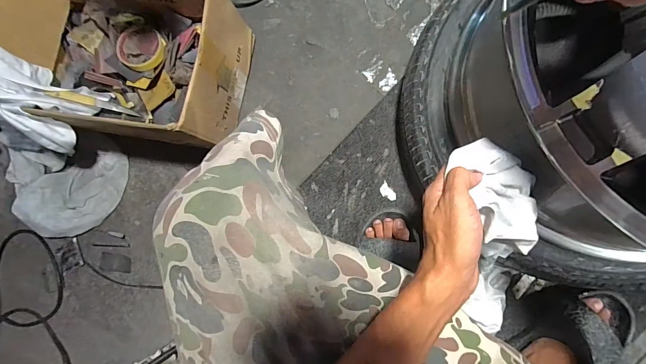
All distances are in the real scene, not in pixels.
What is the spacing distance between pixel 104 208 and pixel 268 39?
484 millimetres

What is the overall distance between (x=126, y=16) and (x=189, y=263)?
1.781 feet

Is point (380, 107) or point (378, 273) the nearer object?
point (378, 273)

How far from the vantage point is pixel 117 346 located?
68.4cm

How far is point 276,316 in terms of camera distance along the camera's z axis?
271mm

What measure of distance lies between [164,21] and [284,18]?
225mm

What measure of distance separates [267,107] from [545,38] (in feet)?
1.742

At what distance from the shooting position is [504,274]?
58.3 cm

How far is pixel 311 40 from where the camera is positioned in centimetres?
67.5

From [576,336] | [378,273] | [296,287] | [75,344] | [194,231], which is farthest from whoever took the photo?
[75,344]

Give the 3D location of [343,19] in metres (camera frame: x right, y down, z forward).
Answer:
(0.041, -0.322, 0.670)

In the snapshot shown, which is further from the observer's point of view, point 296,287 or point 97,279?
point 97,279

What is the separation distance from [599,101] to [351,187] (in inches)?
16.52

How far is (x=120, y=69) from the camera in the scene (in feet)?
2.059

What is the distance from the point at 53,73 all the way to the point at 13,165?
0.809 ft

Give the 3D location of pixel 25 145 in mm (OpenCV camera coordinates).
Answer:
(-602, -74, 681)

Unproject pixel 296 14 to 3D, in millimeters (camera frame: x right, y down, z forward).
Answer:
(-53, -337, 682)

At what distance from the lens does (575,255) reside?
46.3 centimetres

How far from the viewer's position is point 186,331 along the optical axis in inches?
10.59

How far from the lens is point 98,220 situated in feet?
2.296

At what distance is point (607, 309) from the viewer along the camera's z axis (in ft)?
1.791

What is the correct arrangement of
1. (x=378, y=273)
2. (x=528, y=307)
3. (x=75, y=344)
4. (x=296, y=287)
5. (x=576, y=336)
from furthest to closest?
(x=75, y=344) → (x=528, y=307) → (x=576, y=336) → (x=378, y=273) → (x=296, y=287)
